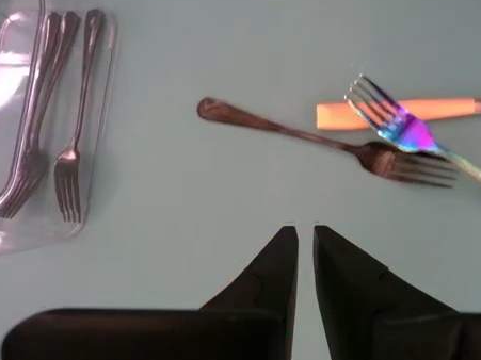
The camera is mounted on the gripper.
<question>If a scanner read the photo column by column starting from the right, which would it reach first: the black fork at column 321, row 138 or the orange-handled fork at column 438, row 108?
a: the black fork
b: the orange-handled fork</question>
<answer>b</answer>
<question>Would a leftward swipe starting at the black fork at column 321, row 138, as seen by the camera, head toward the orange-handled fork at column 438, row 108?
a: yes
b: no</question>
<answer>b</answer>
